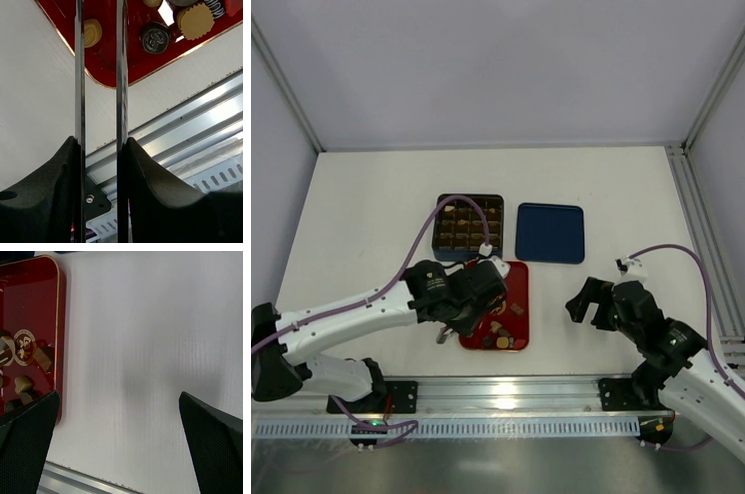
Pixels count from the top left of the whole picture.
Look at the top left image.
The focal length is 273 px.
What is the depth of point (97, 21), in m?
0.244
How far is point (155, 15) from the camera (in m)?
0.240
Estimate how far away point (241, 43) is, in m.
0.250
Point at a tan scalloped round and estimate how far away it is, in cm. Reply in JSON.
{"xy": [194, 20], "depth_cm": 22.4}
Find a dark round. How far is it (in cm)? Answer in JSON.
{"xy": [153, 37], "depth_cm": 23.8}
